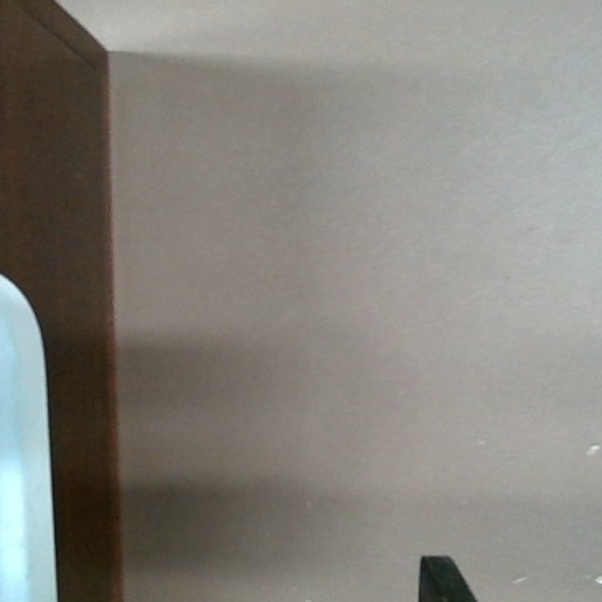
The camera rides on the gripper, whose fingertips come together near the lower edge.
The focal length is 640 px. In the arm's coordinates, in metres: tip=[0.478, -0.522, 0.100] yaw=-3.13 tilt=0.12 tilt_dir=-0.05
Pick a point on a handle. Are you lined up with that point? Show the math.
Handle: at (18, 472)
Going straight down, the gripper lands at: (278, 472)
Offset right in the image ~ -0.030 m
Offset up in the image ~ 0.043 m
Image right, in the arm's axes = (cos(yaw), sin(yaw)) = (cos(-3.13), sin(-3.13)) = (-1.000, -0.012)
Image up, in the arm's axes = (-sin(yaw), cos(yaw)) = (0.012, -1.000)
Move = offset right * image right + offset up * image up = -0.030 * (-1.000, -0.012) + 0.043 * (0.012, -1.000) = (0.031, -0.043) m
New position = tip + move = (0.478, -0.522) + (0.031, -0.043) = (0.509, -0.565) m
Length of the move = sqrt(0.031**2 + (-0.043)**2) = 0.053 m
Lined up (within 0.02 m)? 0.053 >= 0.02, so no
